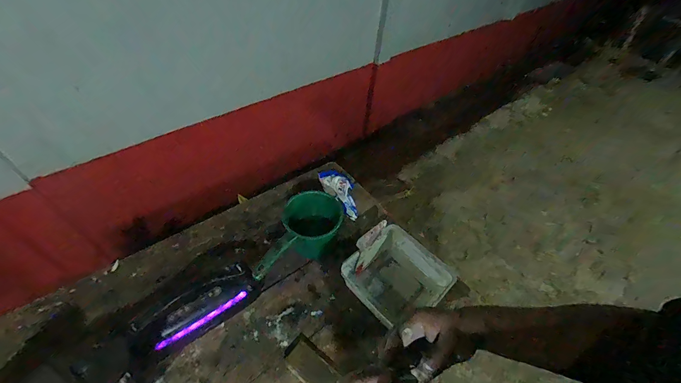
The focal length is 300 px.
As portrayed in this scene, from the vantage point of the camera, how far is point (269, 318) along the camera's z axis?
24.67 inches

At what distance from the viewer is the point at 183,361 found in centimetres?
57.3

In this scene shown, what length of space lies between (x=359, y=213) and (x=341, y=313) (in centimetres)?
26.5

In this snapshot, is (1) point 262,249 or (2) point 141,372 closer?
(2) point 141,372

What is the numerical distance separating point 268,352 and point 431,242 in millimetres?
484

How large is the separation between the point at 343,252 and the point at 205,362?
36.4cm

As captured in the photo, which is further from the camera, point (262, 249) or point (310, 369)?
point (262, 249)

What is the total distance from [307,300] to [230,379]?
0.661 feet

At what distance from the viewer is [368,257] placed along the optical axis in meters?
0.683

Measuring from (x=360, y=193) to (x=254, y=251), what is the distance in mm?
319

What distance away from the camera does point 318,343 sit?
610 millimetres

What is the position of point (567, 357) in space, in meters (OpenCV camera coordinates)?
(0.262, 0.191, 0.341)

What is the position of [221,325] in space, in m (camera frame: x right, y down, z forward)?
(-0.245, 0.278, 0.612)

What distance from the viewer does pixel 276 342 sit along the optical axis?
1.956ft

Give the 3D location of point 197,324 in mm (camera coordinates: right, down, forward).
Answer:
(-263, 245, 544)

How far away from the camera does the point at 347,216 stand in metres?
0.792

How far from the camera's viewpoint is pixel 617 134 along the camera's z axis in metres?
0.422

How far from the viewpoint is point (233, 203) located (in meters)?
0.836

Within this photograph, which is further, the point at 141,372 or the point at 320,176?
the point at 320,176

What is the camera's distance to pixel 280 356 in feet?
1.885

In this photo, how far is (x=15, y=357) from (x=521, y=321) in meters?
0.870
